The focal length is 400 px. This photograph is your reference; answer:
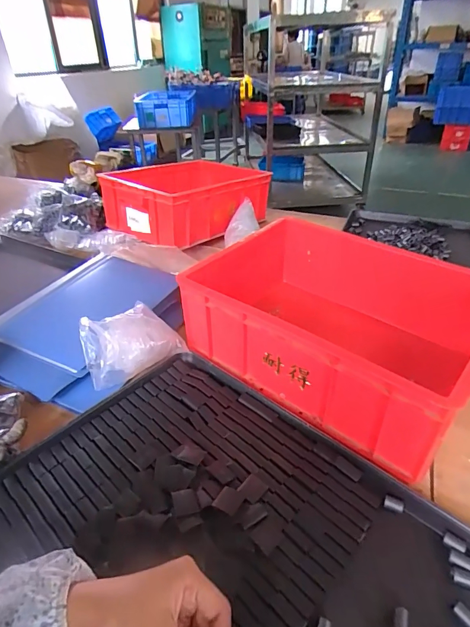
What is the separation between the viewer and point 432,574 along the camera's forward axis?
404 mm

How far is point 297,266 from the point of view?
80.7cm

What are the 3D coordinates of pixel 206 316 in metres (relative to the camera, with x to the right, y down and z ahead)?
(-0.045, 0.004, 0.617)

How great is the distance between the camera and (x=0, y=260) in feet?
3.38

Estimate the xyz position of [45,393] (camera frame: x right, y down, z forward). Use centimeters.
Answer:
(-29.2, 12.3, 60.9)

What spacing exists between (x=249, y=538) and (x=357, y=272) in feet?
1.60

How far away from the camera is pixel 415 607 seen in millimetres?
378

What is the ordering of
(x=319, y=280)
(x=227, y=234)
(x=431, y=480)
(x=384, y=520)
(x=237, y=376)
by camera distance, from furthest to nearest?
(x=227, y=234)
(x=319, y=280)
(x=237, y=376)
(x=431, y=480)
(x=384, y=520)

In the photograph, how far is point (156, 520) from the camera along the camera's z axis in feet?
1.41

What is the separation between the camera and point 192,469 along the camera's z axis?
479 mm

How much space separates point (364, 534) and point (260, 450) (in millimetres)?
147

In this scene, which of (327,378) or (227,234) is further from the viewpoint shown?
(227,234)

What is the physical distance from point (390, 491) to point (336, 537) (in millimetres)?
90

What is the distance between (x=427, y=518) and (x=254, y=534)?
19.1 centimetres

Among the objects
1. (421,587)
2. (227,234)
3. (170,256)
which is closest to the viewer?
(421,587)

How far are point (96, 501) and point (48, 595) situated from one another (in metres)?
0.14

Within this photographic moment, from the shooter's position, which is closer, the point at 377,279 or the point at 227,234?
the point at 377,279

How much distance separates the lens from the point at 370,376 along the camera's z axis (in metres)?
0.45

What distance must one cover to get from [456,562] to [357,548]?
9.5cm

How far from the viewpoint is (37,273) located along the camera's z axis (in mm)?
983

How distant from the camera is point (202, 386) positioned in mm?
616

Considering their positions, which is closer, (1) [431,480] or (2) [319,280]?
(1) [431,480]

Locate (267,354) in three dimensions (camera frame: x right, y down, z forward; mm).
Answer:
(45, 57, 567)
